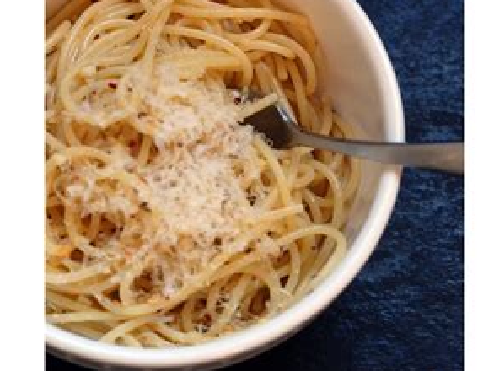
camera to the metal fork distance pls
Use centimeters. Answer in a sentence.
Its depth is about 52.8 centimetres.
